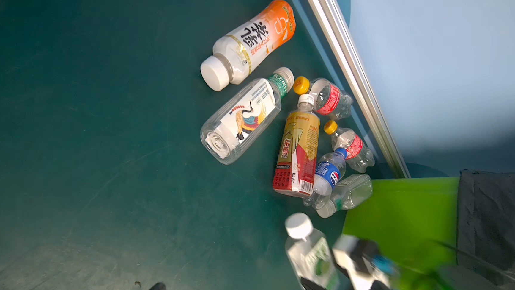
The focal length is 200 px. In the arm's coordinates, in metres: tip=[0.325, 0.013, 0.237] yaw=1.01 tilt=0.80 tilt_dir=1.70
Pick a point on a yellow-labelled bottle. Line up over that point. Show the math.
Yellow-labelled bottle: at (294, 175)
Going straight down, the gripper lands at: (162, 210)
Gap right in the picture ≈ 0.184 m
Gap up in the picture ≈ 0.041 m
Picture right, in the arm's axes = (cos(yaw), sin(yaw)) = (cos(1.01), sin(1.01)) = (0.532, 0.847)
Picture up, in the arm's axes = (-sin(yaw), cos(yaw)) = (-0.847, 0.532)
Move = gap right × picture right + gap up × picture up = 0.184 × (0.532, 0.847) + 0.041 × (-0.847, 0.532) = (0.063, 0.178) m
Goal = tip + move = (0.325, 0.013) + (0.063, 0.178) = (0.388, 0.191) m
Distance to move = √(0.063² + 0.178²) = 0.189 m
Lined up to begin with (within 0.02 m)? 0.189 ≥ 0.02, so no
